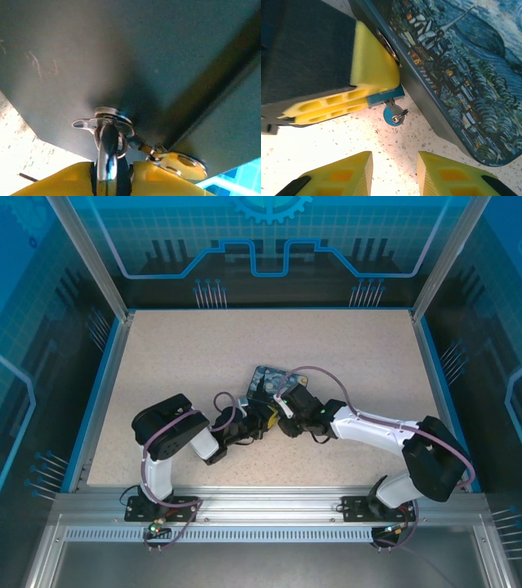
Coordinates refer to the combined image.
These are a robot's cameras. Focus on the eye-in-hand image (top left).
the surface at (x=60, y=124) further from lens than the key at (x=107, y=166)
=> yes
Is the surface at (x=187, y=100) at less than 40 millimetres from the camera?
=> no
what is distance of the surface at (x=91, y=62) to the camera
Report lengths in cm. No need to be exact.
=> 6 centimetres
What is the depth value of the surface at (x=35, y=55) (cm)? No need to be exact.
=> 6 centimetres
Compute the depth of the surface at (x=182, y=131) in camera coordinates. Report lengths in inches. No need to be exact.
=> 3 inches
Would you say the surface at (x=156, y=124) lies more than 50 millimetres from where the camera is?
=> yes
